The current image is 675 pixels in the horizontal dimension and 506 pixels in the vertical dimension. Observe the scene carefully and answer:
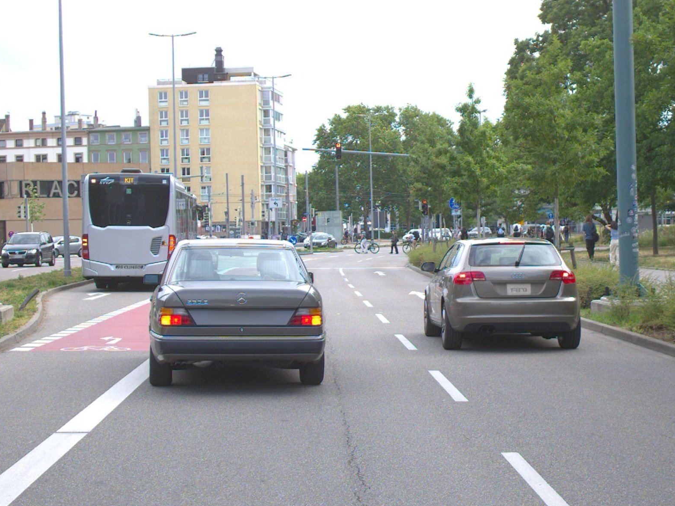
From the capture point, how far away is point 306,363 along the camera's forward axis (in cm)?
1324

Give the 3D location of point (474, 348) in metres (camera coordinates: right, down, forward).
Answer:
(1.71, 1.18, 18.43)

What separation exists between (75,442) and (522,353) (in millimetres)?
8788

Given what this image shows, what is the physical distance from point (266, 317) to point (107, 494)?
479 centimetres

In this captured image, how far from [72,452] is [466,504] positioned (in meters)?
3.14

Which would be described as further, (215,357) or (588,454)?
(215,357)

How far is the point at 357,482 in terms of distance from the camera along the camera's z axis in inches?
353

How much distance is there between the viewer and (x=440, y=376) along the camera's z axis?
15.4 m

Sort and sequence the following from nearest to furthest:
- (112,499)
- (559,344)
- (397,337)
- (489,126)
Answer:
(112,499), (559,344), (397,337), (489,126)

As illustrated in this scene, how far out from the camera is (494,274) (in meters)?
18.0

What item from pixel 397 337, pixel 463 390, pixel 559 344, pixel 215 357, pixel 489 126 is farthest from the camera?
pixel 489 126

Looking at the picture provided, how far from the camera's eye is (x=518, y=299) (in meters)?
17.9

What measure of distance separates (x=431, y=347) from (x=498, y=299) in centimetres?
169

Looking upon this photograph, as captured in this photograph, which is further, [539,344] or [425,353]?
[539,344]

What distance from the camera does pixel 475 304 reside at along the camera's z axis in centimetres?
1788

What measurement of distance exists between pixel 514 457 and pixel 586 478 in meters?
0.91

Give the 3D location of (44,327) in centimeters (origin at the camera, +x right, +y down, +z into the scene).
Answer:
(-438, 111, 2204)

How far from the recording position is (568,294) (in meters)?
17.9

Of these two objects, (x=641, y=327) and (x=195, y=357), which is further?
(x=641, y=327)

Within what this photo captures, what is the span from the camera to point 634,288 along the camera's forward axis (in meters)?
22.7

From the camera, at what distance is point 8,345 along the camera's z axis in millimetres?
18397

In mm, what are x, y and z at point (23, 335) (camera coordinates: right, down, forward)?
(-4164, 1093, 19523)

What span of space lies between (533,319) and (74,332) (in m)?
7.77
